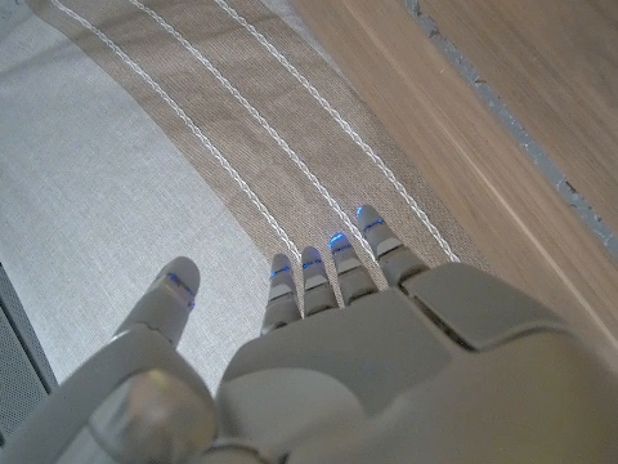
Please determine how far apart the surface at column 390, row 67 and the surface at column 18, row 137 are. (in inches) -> 33.3 inches
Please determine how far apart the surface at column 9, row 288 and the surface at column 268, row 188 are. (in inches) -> 56.4 inches
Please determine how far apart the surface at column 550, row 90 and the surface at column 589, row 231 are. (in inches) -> 4.9 inches
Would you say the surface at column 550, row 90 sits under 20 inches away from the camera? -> yes
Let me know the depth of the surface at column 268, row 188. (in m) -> 0.554 meters
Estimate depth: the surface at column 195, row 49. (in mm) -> 609 millimeters
